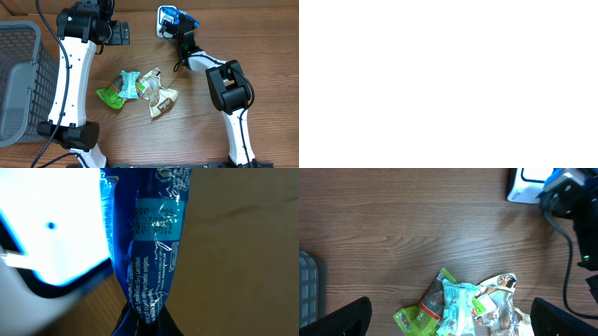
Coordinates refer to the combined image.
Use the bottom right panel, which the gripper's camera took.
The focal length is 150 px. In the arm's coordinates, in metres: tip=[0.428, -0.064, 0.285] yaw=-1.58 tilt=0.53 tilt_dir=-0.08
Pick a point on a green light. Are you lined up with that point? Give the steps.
Green light: at (585, 256)
Where the gripper would land: (443, 274)
Error right in the picture ~ 0.238 m
Error up in the picture ~ 0.040 m
Picture right, in the arm's axes = (cos(yaw), sin(yaw)) = (cos(-1.58), sin(-1.58)) = (-0.009, -1.000)
Picture up, in the arm's axes = (-sin(yaw), cos(yaw)) = (1.000, -0.009)
Move = error right * picture right + error up * picture up = 0.238 * (-0.009, -1.000) + 0.040 * (1.000, -0.009) = (0.038, -0.238) m
Target = tip + move = (0.428, -0.064) + (0.038, -0.238) = (0.466, -0.302) m
Distance to move = sqrt(0.038**2 + (-0.238)**2) = 0.241 m
Lined up (within 0.02 m)? 0.241 >= 0.02, so no
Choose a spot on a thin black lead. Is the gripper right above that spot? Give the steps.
Thin black lead: at (570, 266)
Where the gripper would land: (443, 274)
Error right in the picture ~ 0.327 m
Error up in the picture ~ 0.022 m
Picture right, in the arm's axes = (cos(yaw), sin(yaw)) = (cos(-1.58), sin(-1.58)) = (-0.009, -1.000)
Picture up, in the arm's axes = (-sin(yaw), cos(yaw)) = (1.000, -0.009)
Move = error right * picture right + error up * picture up = 0.327 * (-0.009, -1.000) + 0.022 * (1.000, -0.009) = (0.019, -0.327) m
Target = tip + move = (0.428, -0.064) + (0.019, -0.327) = (0.447, -0.391) m
Distance to move = sqrt(0.019**2 + (-0.327)**2) = 0.328 m
Lined up (within 0.02 m)? 0.328 >= 0.02, so no
